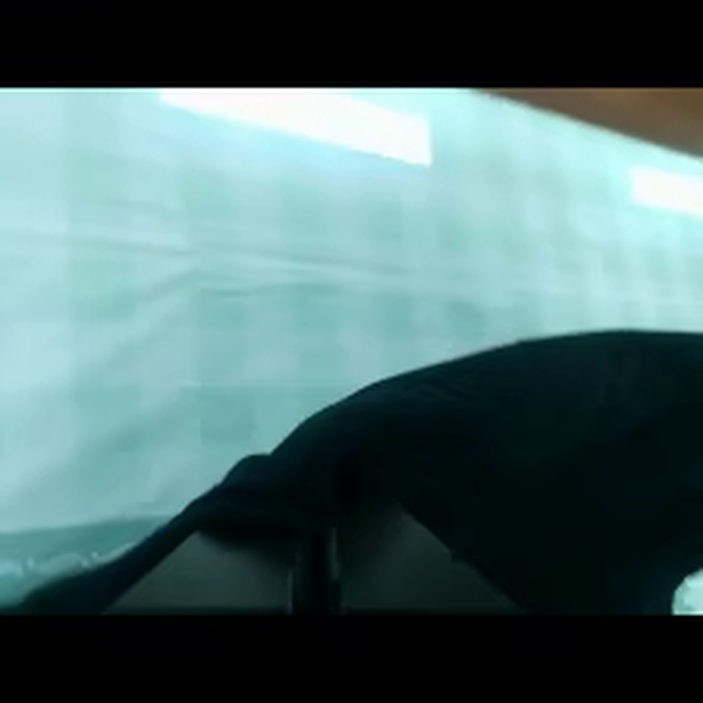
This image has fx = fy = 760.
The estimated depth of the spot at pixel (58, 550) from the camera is 16.4 inches.
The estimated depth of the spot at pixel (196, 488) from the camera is 18.6 inches.
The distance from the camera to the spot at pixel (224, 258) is 21.1 inches.
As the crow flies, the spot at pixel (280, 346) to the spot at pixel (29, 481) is 7.7 inches.
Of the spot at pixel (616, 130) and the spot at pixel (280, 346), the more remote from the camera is the spot at pixel (616, 130).
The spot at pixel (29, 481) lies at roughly 16.5 inches from the camera.
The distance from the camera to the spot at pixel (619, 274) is 32.0 inches.
